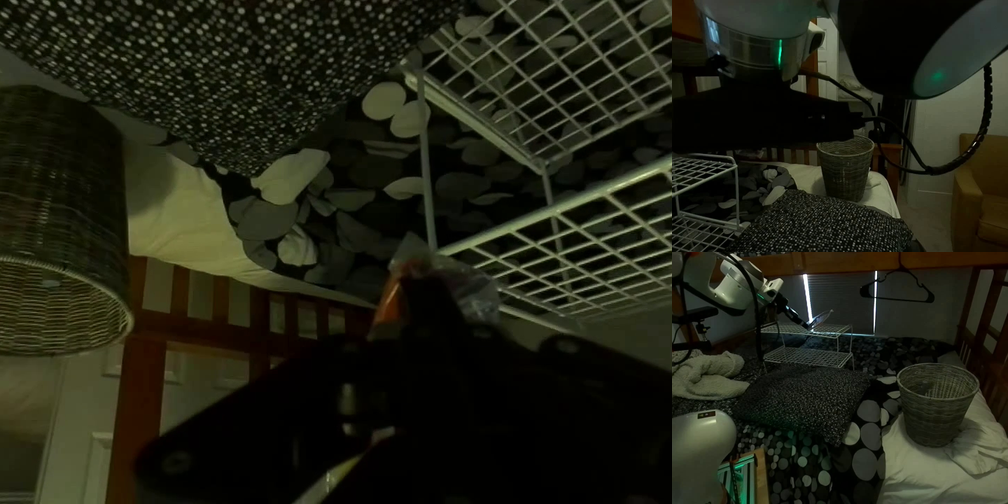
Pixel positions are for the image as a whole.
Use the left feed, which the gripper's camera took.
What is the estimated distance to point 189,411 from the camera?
1.11 meters

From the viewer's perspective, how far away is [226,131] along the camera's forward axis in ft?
1.48

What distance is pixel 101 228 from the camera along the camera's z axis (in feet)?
1.92

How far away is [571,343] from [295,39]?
0.31 meters

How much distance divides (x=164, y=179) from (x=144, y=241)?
0.620ft

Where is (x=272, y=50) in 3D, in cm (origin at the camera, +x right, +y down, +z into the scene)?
(-4.5, -14.6, 37.1)

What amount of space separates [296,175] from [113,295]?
0.26 meters

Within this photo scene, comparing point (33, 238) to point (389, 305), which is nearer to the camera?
point (389, 305)

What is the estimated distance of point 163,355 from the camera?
1040 mm

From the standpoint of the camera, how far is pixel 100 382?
1354 mm

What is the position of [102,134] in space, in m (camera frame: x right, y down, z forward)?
(-0.305, -0.153, 0.666)

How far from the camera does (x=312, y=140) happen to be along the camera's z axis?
649mm

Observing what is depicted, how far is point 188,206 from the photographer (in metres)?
0.83

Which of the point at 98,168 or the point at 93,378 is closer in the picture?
the point at 98,168

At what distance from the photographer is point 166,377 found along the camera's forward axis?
1.09m

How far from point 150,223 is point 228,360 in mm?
490

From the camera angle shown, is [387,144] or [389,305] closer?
[389,305]
